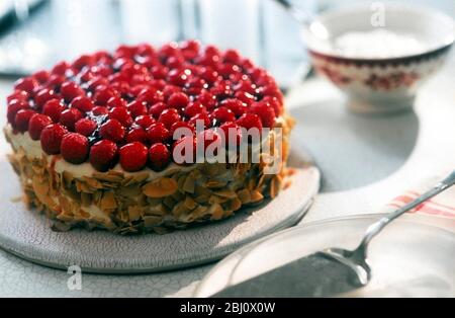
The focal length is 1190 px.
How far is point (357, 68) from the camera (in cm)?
102.7
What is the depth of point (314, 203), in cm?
92.0
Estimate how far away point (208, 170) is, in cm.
84.1
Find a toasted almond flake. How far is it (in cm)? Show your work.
Position in the image: (160, 187)
Opposite edges: (143, 190), (176, 185)
Apparent size = √((176 − 143)² + (190 − 185)²) = 33 px
Real size ≈ 2.4 cm
Distance = focal length × real size ÷ apparent size = 1190 × 2.4 ÷ 33 = 86.5 cm
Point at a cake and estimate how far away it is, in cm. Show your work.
Position in the image: (135, 142)
Opposite edges: (12, 146), (291, 126)
Apparent size = √((291 − 12)² + (146 − 126)²) = 280 px
Real size ≈ 20.4 cm
Distance = focal length × real size ÷ apparent size = 1190 × 20.4 ÷ 280 = 86.7 cm
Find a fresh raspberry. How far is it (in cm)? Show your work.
Position in the image: (53, 138)
Opposite edges: (48, 154), (57, 124)
Apparent size = √((57 − 48)² + (154 − 124)²) = 31 px
Real size ≈ 2.3 cm
Distance = focal length × real size ÷ apparent size = 1190 × 2.3 ÷ 31 = 88.3 cm
